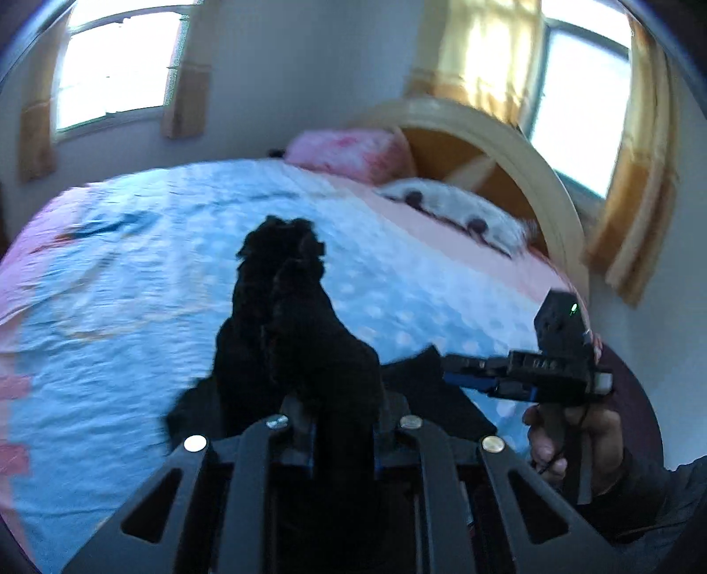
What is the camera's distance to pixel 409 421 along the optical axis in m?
0.082

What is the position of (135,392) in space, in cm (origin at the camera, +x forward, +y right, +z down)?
(24.5, -25.8, 11.3)

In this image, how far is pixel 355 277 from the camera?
53.4 centimetres

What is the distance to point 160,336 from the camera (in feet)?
1.053

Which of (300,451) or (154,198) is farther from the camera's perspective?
(154,198)

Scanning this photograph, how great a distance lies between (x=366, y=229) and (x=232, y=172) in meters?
0.745

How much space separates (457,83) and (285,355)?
1669mm

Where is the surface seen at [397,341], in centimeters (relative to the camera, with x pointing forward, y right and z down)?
(40.9, 8.2, 6.2)

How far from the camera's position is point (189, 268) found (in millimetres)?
451

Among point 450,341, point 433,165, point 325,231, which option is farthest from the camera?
point 433,165

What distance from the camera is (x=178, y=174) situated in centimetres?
95.1

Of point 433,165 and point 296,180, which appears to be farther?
point 433,165

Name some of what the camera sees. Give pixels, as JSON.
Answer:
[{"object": "bed", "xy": [111, 309]}]

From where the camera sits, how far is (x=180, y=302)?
0.380 meters

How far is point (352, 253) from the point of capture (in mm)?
612

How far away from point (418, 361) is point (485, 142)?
122.5 centimetres

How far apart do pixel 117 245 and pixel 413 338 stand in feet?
2.174

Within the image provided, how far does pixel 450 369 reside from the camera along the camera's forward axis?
23.5cm
